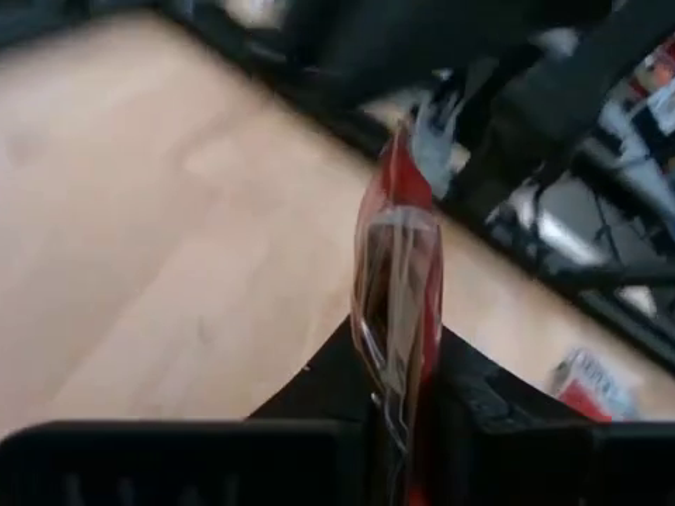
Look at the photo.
Prompt: What is the distance between the camera and the surface at (447, 279)? Reply in plain English.
Response: Its depth is about 40.5 cm.

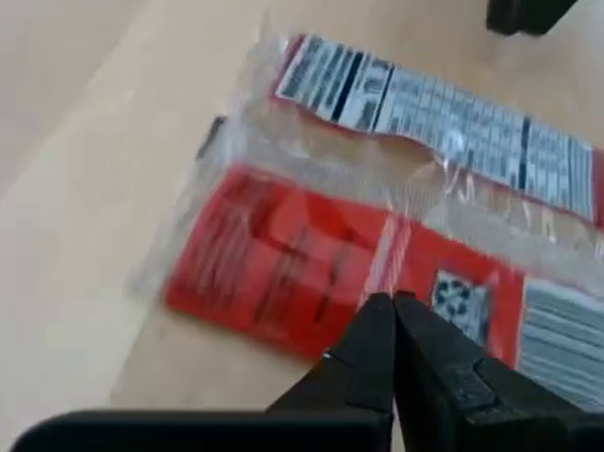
Prompt: What is the distance between the camera and the surface at (526, 63)? Reply in plain English.
Response: Its depth is about 18.5 cm.

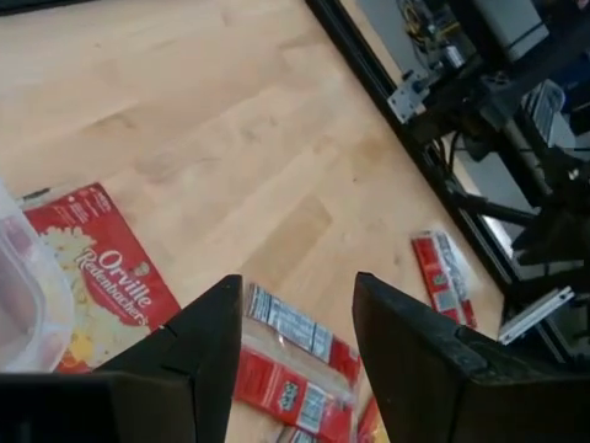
Prompt: What is the distance between the camera and the surface at (240, 49)? Reply in plain English.
Response: Its depth is about 51.5 cm.

